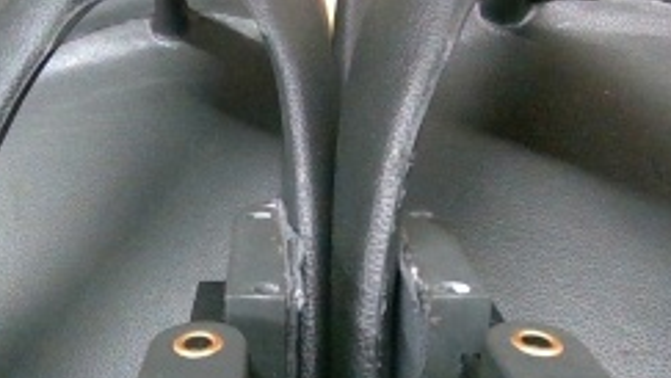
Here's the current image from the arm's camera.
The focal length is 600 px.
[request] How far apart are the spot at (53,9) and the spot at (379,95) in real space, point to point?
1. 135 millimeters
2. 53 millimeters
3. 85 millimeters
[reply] 2
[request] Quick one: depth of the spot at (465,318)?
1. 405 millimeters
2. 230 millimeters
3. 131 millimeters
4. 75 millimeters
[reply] 4
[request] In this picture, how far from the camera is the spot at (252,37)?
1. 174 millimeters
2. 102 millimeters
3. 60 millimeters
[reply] 1
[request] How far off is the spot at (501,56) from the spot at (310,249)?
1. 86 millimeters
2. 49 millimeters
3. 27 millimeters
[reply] 1
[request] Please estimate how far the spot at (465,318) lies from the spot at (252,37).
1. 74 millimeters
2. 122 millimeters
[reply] 2
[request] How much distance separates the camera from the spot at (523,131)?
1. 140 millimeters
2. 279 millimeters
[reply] 1
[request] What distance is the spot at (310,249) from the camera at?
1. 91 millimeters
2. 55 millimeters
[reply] 1
